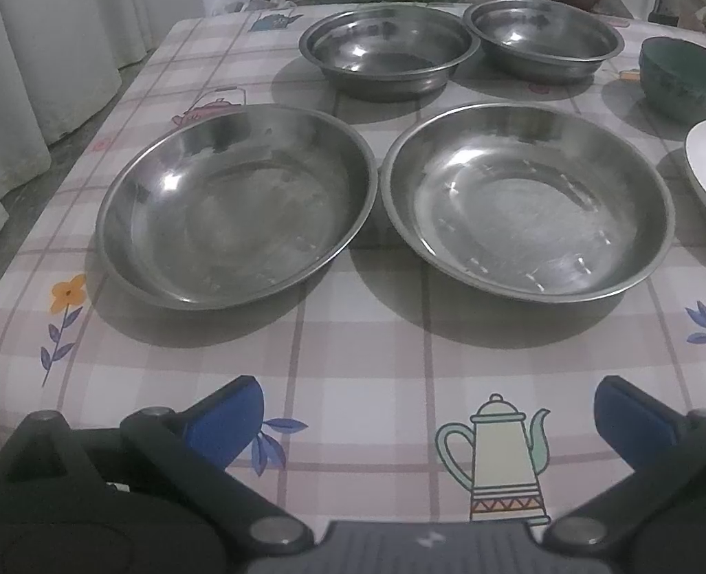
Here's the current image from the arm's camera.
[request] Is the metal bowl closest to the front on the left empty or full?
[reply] It is empty.
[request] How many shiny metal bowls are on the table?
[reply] There are four shiny metal bowls on the table.
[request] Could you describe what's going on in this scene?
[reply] Several shiny metal bowls sit on a table covered with a plaid cloth printed with flowers and pots. A dark green bowl and the edge of something white are on the right, and pale fabric hangs at the left. A dark gripper with blue pads reaches in from the bottom.
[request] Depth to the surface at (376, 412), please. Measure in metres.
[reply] 0.263
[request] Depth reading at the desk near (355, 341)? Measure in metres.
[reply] 0.293
